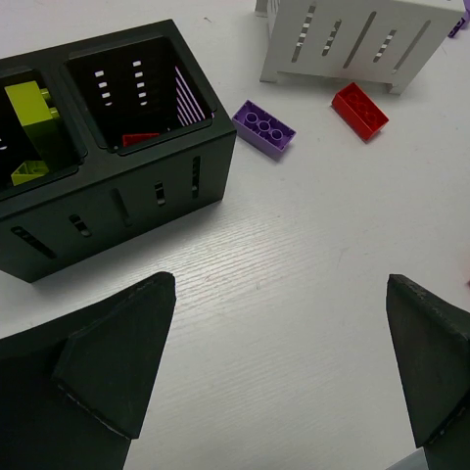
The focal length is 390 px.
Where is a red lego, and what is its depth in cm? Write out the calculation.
Pixel: (363, 117)
Opposite edges: (340, 91), (377, 131)
Size in pixels = √((377 - 340)² + (131 - 91)²) = 54 px
True size ≈ 6.4 cm
Depth = focal length · true size / size in pixels = 390 · 6.4 / 54 = 46.2 cm
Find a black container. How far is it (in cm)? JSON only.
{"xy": [109, 191], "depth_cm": 25.9}
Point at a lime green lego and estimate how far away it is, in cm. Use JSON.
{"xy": [30, 170], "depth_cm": 31.2}
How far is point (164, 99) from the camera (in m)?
0.347
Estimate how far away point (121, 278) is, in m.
0.351
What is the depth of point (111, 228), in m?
0.317
